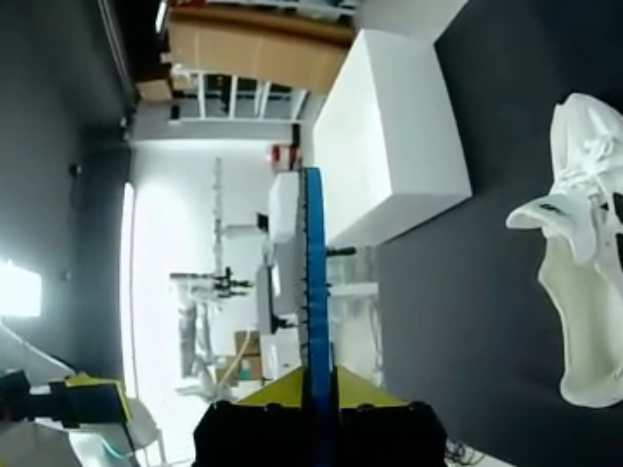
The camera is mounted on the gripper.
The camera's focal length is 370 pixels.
Measured from the camera, pixel column 241, row 26 is 293 centimetres away.
Pixel column 296, row 134 is farther from the camera than the white shoe near column 606, row 265 by 487 centimetres.
Depth-wise, of the white box near column 391, row 135 and pixel column 78, row 270, the nearer is the white box near column 391, row 135.
The camera depth at pixel column 71, row 274 is 412 centimetres.
Seen from the camera, of pixel column 545, row 293 and pixel column 282, row 268 the further one is pixel column 282, row 268.
